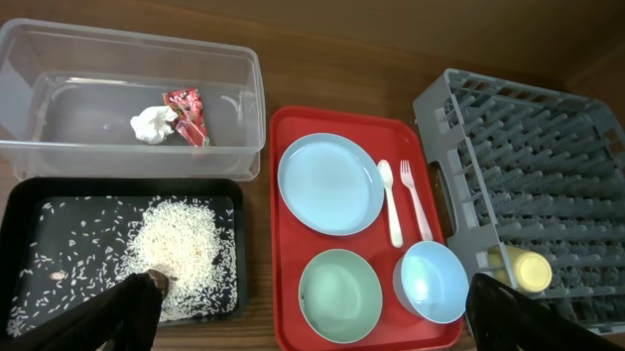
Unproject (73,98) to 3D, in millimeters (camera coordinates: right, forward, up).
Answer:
(-357, 480, 115)

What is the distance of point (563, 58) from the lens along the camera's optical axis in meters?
0.86

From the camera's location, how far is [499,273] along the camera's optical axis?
47.5 centimetres

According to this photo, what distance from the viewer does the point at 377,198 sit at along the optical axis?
54.7cm

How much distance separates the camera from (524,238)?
1.942ft

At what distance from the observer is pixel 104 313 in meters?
0.07

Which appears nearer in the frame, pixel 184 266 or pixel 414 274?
pixel 184 266

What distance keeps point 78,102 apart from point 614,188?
1.03 metres

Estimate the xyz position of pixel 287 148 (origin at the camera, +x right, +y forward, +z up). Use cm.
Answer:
(-4.3, 55.3, 4.7)

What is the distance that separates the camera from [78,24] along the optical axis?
0.54 m

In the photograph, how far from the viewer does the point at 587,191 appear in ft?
2.21

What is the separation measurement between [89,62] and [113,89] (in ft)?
0.16

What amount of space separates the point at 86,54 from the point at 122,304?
511 mm

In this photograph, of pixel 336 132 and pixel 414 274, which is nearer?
pixel 414 274

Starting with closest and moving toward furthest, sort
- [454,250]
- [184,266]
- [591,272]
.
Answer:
[184,266], [454,250], [591,272]

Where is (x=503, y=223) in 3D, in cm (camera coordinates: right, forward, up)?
(36.2, 60.3, -9.1)

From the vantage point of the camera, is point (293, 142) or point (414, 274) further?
point (293, 142)

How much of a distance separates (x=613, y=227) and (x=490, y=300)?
0.81m

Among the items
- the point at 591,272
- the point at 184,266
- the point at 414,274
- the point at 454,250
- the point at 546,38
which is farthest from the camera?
the point at 546,38

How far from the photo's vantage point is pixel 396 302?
1.606 ft

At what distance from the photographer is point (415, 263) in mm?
521

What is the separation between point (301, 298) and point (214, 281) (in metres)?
0.12

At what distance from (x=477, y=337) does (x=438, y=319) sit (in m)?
0.43
